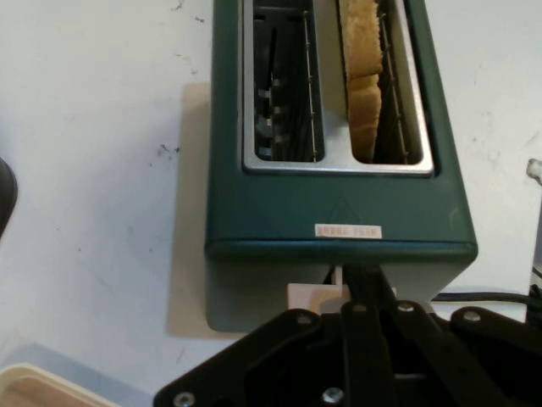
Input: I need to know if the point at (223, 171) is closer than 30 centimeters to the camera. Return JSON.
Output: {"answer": true}
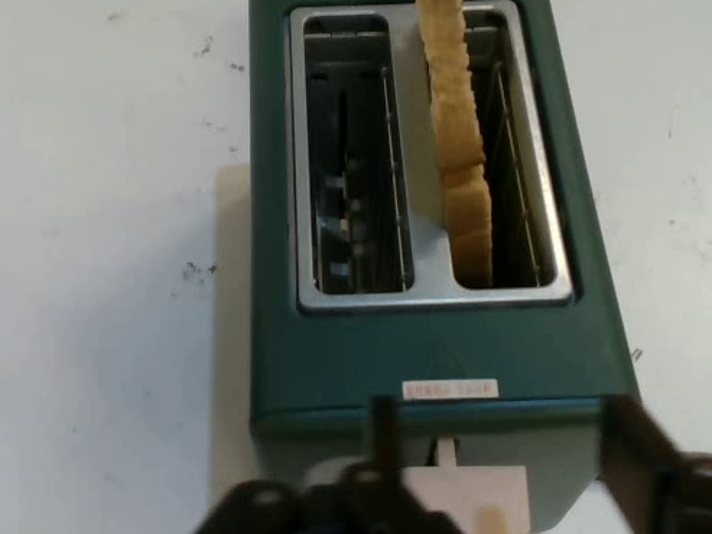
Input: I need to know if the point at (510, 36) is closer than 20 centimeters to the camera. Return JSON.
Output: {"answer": false}
